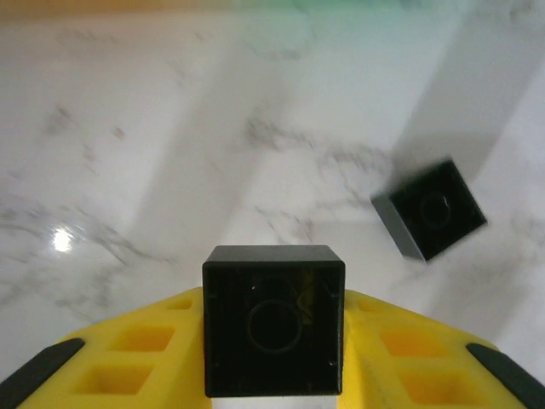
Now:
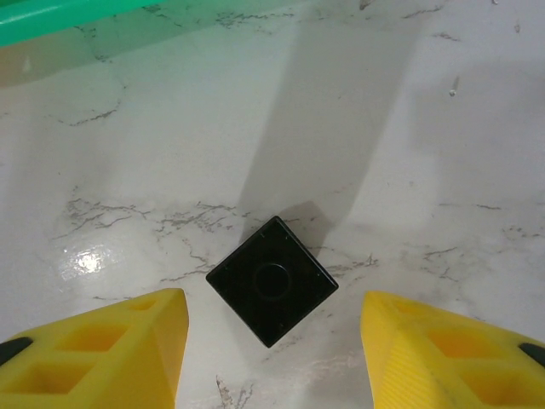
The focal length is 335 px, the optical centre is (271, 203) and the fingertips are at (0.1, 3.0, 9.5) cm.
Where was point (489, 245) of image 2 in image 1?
out of view
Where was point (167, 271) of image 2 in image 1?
[323, 197]
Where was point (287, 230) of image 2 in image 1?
[457, 174]
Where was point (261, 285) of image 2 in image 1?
[426, 213]
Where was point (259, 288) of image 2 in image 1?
[425, 215]
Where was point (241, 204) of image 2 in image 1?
[393, 152]
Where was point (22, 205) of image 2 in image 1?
[208, 116]
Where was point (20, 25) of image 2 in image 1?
out of view
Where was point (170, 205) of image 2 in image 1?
[335, 142]
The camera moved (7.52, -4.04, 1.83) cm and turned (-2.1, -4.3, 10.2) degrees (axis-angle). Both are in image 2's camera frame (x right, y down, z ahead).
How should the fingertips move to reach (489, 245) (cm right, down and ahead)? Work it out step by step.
Same point in image 1: out of view, so can't triangulate
Depth: about 13.4 cm
Right of the camera = (x - centre x) * depth / focal length = (489 - 271) * 13.4 / 335 = 8.7 cm
Down from the camera = (y - centre y) * depth / focal length = (245 - 203) * 13.4 / 335 = 1.7 cm
From the fingertips = (right, down, depth) - fingertips = (8.7, 1.7, 13.4) - (0.1, 3.0, 9.5) = (8.6, -1.3, 3.9) cm
If I closed now, would that point be between the fingertips? no
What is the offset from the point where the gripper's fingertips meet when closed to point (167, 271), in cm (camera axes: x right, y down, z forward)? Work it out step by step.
Same point in image 1: (323, 197)
Lens distortion: small
Corrected for the turn = (323, 197) rotated by (2.1, 4.3, -10.2) degrees = (346, 173)
Disparity in x = 346 - 167 = 179 px
Pixels from centre = 346 - 271 = 75 px
Depth = (focal length * move right - pixels from centre * move ahead) / disparity = (335 * 7.52 - 75 * 1.83) / 179 = (2519.2 - 137.25) / 179 = 2381.95 / 179 = 13.3 cm
Right of the camera = (x - centre x) * depth / focal length = (167 - 271) * 13.3 / 335 = -4.1 cm
Down from the camera = (y - centre y) * depth / focal length = (271 - 203) * 13.3 / 335 = 2.7 cm
From the fingertips = (right, down, depth) - fingertips = (-4.1, 2.7, 13.3) - (0.1, 3.0, 9.5) = (-4.2, -0.3, 3.8) cm
If I closed now, would that point be between the fingertips? no
